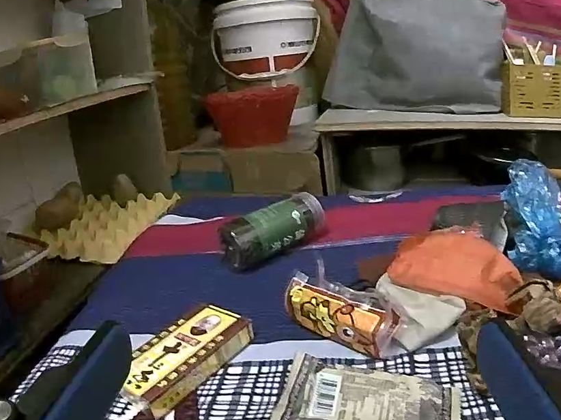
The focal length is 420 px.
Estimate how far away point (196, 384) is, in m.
0.304
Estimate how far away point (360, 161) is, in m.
1.083
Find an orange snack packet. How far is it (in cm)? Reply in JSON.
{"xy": [337, 320], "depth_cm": 33.0}
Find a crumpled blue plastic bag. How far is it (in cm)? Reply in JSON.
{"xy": [537, 226], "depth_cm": 38.7}
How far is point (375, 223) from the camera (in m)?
0.549
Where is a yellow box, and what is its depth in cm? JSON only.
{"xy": [187, 361], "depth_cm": 30.5}
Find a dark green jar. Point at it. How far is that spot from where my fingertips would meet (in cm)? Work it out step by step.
Where the fingertips would meet: at (300, 317), depth: about 13.1 cm
Dark green jar: at (272, 231), depth: about 48.4 cm
Ahead = object depth - fingertip depth = 48.4 - 13.1 = 35.3 cm
Right of the fingertips: about -3.3 cm
Down from the fingertips: about -0.7 cm
Distance = sqrt(ahead^2 + right^2 + down^2) = sqrt(35.3^2 + (-3.3)^2 + (-0.7)^2) = 35.5 cm
